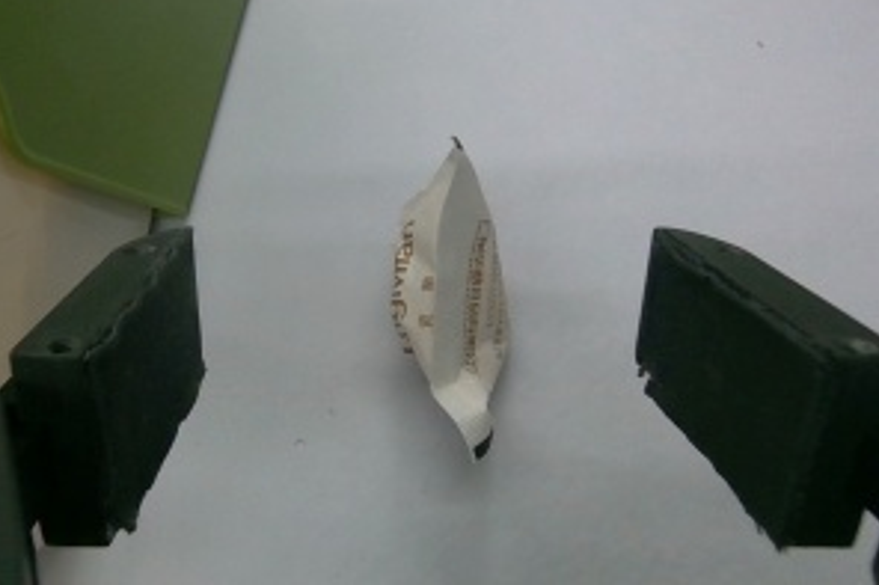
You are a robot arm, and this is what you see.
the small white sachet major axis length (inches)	2.1
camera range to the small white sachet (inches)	5.3
